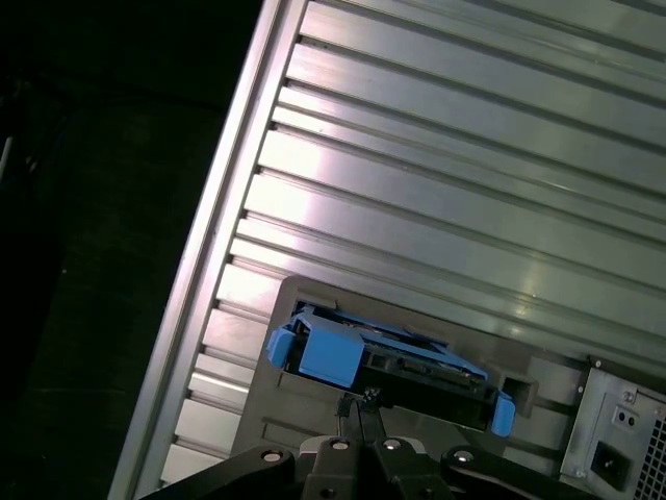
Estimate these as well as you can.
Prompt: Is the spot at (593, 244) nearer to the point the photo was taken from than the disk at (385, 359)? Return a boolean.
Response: false

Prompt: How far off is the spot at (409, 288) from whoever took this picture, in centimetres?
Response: Close to 35.0 cm.

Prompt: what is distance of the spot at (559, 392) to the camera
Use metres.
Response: Looks like 0.348 m.

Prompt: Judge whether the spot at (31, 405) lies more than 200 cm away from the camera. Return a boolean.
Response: false

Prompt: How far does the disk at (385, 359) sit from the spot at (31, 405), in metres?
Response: About 1.342 m.

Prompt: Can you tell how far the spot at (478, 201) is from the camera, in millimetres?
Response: 350 mm from the camera.

